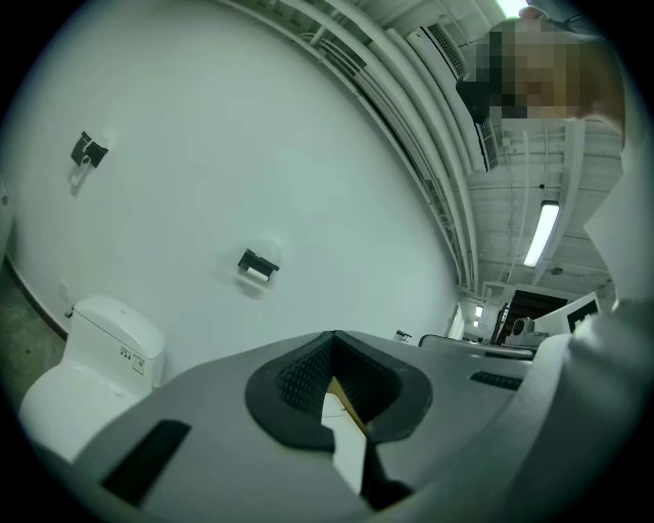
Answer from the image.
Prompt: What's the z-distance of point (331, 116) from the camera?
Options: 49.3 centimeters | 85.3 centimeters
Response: 85.3 centimeters

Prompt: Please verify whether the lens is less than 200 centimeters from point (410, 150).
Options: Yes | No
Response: Yes

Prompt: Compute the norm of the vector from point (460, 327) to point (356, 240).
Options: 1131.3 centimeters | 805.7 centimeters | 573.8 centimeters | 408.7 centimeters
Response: 573.8 centimeters

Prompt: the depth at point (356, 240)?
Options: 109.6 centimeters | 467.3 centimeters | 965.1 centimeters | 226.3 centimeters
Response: 109.6 centimeters

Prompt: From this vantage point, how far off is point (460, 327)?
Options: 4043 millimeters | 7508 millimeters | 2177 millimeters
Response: 4043 millimeters

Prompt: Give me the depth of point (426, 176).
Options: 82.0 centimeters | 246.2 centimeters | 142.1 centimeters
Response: 142.1 centimeters

